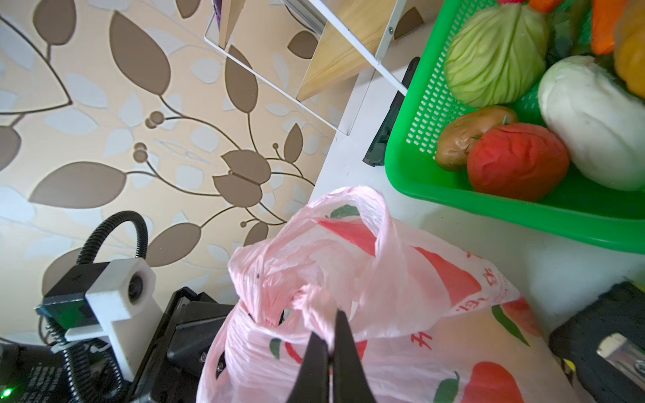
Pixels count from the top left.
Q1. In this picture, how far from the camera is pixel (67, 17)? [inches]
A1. 17.3 in

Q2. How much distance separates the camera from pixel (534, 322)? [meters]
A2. 0.191 m

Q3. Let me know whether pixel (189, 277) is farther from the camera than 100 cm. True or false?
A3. False

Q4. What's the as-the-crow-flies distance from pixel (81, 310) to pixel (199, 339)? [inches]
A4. 3.1 in

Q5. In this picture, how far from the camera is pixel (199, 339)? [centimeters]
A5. 18.5 cm

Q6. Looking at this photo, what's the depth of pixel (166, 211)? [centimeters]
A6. 56.3 cm

